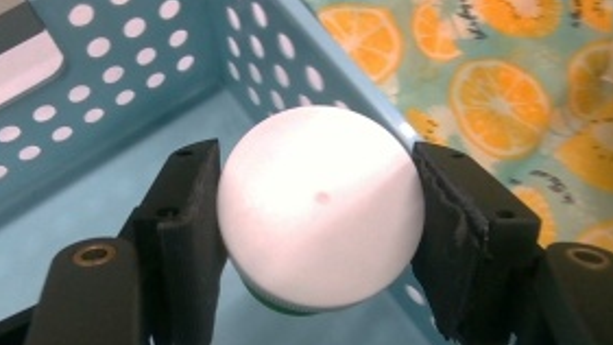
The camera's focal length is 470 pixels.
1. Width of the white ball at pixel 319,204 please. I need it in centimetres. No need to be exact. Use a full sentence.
A grasp on the white ball at pixel 319,204 requires a jaw opening of about 4 cm.
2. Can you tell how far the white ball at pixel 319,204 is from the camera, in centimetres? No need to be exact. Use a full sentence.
Relative to the camera, the white ball at pixel 319,204 sits at a depth of 9 cm.
